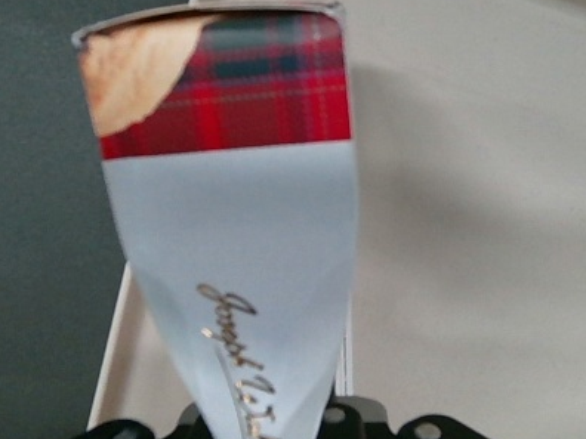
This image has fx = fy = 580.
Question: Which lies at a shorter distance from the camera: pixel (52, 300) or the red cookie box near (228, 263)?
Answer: The red cookie box near (228, 263) is nearer the lens.

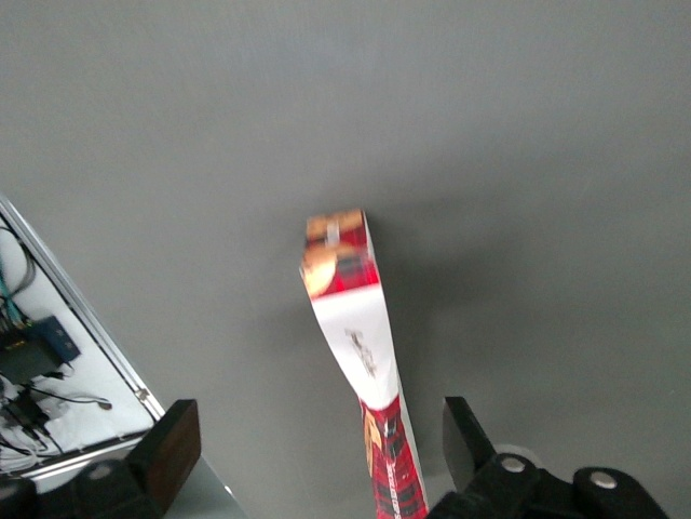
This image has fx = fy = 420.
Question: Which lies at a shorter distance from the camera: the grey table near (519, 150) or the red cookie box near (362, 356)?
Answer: The red cookie box is nearer the lens.

